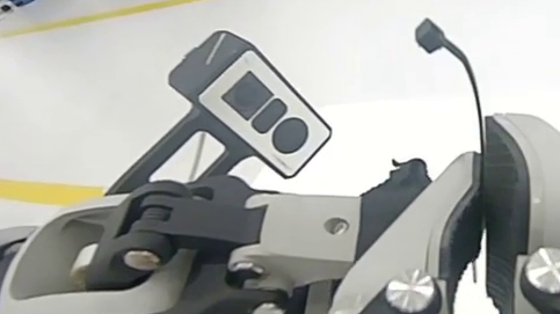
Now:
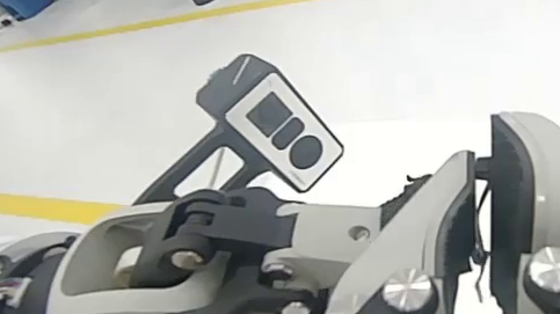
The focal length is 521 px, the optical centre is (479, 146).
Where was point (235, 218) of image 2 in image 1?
[198, 212]
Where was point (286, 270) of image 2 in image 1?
[256, 269]
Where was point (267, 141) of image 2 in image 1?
[246, 125]
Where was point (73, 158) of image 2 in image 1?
[77, 143]
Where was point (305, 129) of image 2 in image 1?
[288, 111]
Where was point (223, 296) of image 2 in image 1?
[187, 297]
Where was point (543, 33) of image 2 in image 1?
[545, 7]
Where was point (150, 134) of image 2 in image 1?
[152, 119]
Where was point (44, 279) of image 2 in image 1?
out of view
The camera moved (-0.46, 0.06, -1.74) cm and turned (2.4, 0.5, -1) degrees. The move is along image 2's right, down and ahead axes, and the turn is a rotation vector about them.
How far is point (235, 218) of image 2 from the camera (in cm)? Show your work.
Match in image 1: (198, 212)
Lens distortion: small
Corrected for the turn = (198, 212) rotated by (-2.4, -0.5, 1) degrees = (189, 230)
Disparity in x = 189 - 235 = -46 px
Pixels from centre = 189 - 479 = -290 px
Depth = (focal length · move right - pixels from centre · move ahead) / disparity = (521 · (-0.46) - (-290) · (-1.74)) / (-46) = (-239.66 - 504.6) / (-46) = -744.26 / (-46) = 16.2 cm
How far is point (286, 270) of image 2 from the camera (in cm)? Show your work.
Match in image 1: (256, 269)
Lens distortion: small
Corrected for the turn = (256, 269) rotated by (-2.4, -0.5, 1) degrees = (246, 289)
Disparity in x = 246 - 286 = -40 px
Pixels from centre = 246 - 479 = -233 px
Depth = (focal length · move right - pixels from centre · move ahead) / disparity = (521 · (-0.46) - (-233) · (-1.74)) / (-40) = (-239.66 - 405.42) / (-40) = -645.08 / (-40) = 16.1 cm
